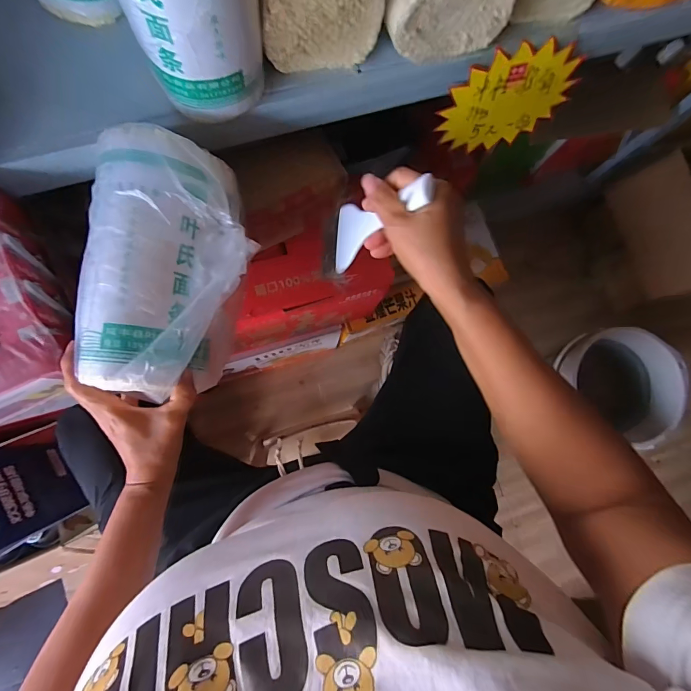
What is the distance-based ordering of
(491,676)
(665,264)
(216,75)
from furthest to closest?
(665,264), (216,75), (491,676)

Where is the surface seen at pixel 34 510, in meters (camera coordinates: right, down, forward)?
(-0.483, 0.256, 0.593)

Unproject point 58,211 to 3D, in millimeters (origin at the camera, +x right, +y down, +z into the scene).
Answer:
(-315, -147, 419)

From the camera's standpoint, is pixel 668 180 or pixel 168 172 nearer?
pixel 168 172

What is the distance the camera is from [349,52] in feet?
1.272

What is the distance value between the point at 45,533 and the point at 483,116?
1010 mm

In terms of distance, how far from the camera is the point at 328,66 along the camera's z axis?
0.399 m

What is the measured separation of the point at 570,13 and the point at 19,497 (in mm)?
960

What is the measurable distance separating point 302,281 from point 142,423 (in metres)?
0.283

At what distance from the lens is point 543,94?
1.563 ft

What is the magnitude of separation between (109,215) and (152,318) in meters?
0.097

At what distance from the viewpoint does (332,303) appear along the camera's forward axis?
0.590 m

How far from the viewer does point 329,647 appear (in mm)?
162

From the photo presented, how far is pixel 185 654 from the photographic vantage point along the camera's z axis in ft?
0.566

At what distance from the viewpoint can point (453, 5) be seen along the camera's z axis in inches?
14.06

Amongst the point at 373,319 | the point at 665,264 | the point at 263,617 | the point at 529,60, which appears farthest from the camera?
the point at 665,264

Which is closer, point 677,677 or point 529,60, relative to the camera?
point 677,677

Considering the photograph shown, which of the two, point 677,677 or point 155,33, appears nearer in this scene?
point 677,677

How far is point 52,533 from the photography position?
726 millimetres

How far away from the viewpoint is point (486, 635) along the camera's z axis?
0.161 metres

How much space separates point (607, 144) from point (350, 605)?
1.098 m

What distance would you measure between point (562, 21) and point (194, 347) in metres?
0.515

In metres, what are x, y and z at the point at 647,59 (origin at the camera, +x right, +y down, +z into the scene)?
(0.529, -0.501, 0.670)
